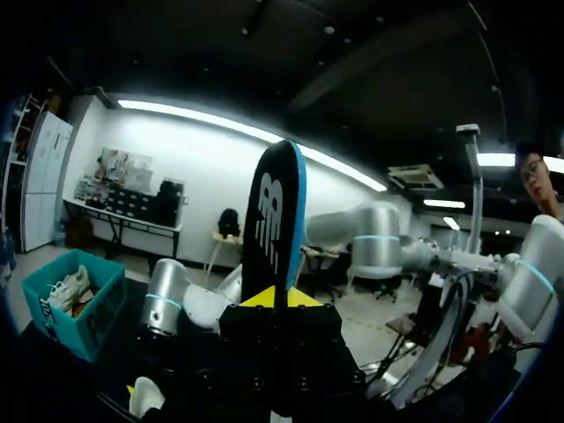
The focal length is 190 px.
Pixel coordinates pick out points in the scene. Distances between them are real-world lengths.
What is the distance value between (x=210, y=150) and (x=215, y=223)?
1.23m

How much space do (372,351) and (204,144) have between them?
377.5cm

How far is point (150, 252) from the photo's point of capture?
248.6cm

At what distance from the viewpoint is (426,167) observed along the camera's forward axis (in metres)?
2.48

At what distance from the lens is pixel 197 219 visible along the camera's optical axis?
2815mm

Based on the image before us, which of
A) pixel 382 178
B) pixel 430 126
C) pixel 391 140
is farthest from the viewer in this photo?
pixel 382 178

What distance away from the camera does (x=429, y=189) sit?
10.456 feet

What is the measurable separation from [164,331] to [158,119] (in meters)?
3.37

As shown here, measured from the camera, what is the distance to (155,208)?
2.19 meters

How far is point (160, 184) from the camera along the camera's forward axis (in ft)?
7.38

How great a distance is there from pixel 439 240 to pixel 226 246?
6314mm

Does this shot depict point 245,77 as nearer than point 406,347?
No

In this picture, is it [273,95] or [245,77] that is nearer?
[245,77]

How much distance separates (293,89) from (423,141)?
8.062ft

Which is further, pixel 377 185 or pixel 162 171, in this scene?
pixel 377 185

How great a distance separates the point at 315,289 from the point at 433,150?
3533 millimetres

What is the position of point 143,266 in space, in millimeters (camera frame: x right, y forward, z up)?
(-2084, 2148, -756)

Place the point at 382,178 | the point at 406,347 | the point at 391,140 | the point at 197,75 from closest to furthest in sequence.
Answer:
the point at 406,347 → the point at 197,75 → the point at 391,140 → the point at 382,178

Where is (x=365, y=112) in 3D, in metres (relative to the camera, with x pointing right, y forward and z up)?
(1.357, 2.486, 1.697)

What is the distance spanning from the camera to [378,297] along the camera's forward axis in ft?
10.84

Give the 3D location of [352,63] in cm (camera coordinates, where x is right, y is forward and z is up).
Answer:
(73.2, 134.2, 157.8)

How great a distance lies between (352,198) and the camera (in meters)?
4.03

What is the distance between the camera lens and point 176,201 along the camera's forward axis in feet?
7.53
